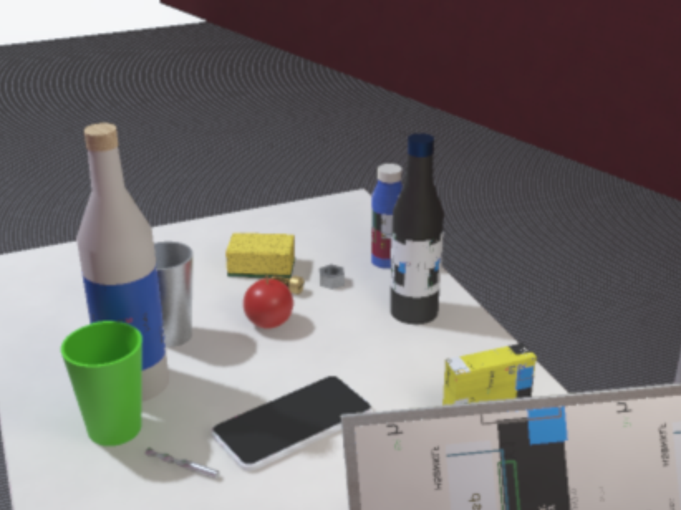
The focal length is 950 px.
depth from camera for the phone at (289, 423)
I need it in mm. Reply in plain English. Looks like 982 mm.
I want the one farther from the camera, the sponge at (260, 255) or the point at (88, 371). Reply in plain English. It's the sponge at (260, 255).
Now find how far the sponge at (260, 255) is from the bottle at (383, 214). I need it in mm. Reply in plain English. roughly 168 mm
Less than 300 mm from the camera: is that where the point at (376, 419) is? Nope
